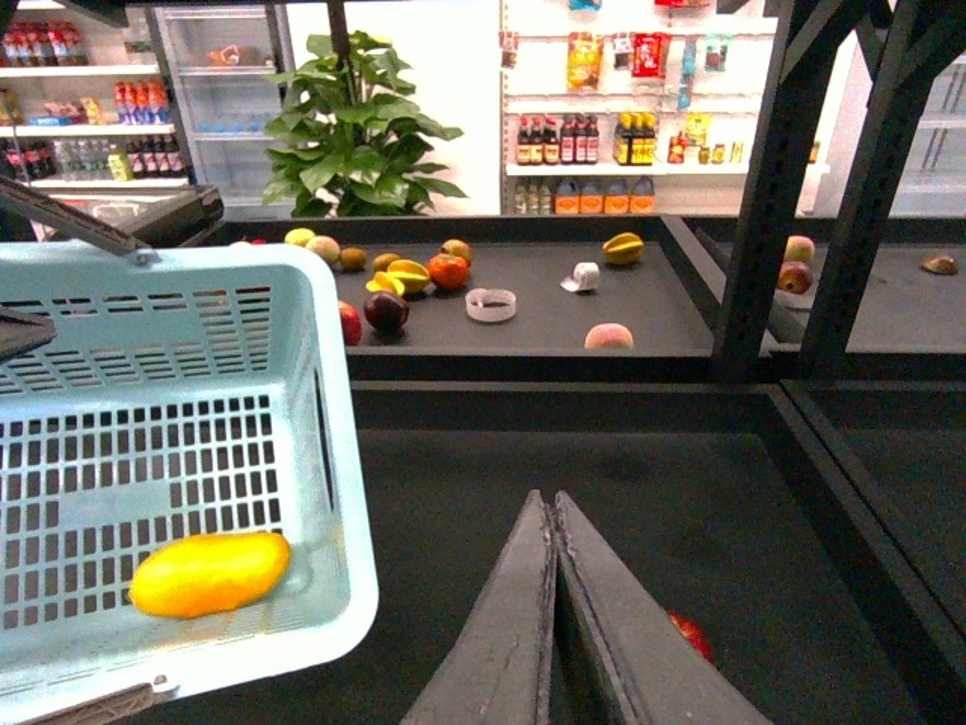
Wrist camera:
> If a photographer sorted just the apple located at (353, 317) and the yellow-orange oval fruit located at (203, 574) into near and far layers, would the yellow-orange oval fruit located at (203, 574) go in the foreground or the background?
the foreground
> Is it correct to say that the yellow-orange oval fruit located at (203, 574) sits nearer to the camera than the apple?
yes
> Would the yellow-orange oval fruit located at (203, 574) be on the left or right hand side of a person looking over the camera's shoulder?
left
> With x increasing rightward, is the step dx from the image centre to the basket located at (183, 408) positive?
no
